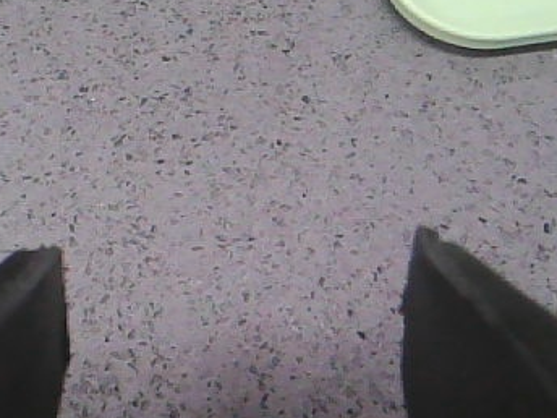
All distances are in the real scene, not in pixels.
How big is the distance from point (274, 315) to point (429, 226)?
5.9cm

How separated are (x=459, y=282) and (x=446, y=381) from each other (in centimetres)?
1.3

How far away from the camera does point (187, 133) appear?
26.9cm

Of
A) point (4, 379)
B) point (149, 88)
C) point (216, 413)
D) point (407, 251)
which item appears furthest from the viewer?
point (149, 88)

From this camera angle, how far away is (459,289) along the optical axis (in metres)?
0.102

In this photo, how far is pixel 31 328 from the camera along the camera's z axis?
99 mm

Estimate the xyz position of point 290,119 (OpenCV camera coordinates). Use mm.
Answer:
(4, -31, 276)

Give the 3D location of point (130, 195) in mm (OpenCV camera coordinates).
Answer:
(-48, -4, 256)

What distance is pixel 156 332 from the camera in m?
0.237

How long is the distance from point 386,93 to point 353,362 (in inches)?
3.86

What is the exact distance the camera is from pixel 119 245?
9.78 inches

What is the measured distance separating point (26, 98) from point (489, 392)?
0.216 metres

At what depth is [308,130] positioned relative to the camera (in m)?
0.274

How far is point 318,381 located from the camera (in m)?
0.235

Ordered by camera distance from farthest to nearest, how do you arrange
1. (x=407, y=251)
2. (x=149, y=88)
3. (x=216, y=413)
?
(x=149, y=88) > (x=407, y=251) > (x=216, y=413)

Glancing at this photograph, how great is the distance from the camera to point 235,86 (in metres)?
0.280

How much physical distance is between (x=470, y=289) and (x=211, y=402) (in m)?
0.142

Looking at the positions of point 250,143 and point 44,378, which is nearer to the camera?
point 44,378

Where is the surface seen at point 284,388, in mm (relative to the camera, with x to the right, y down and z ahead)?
(1, 50, 233)

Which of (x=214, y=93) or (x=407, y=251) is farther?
(x=214, y=93)

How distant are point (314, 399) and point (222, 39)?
0.434 ft

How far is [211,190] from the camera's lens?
0.260 m

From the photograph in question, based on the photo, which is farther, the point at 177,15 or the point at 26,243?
the point at 177,15
